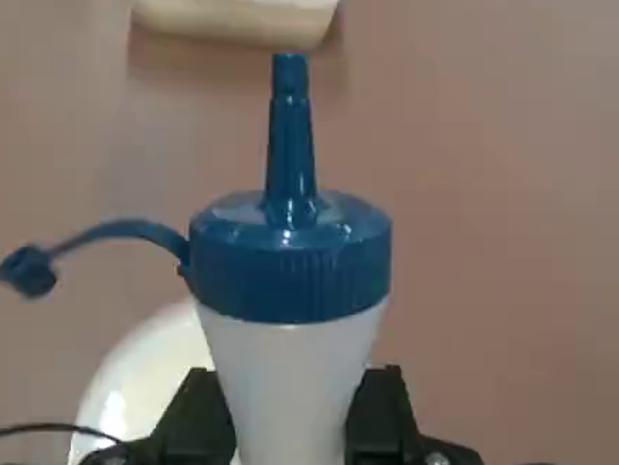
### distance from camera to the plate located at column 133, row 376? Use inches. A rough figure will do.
That's 13in.

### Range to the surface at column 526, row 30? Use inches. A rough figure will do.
I'd estimate 24in.

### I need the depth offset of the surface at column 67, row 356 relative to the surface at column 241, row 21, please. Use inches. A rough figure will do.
I'd say -6in.

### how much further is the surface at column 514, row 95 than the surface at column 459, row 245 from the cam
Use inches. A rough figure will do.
My estimate is 4in.

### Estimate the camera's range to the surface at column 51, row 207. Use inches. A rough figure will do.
Close to 15in.

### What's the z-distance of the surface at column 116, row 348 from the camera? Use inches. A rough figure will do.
I'd say 14in.

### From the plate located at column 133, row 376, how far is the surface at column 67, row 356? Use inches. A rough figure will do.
About 2in.

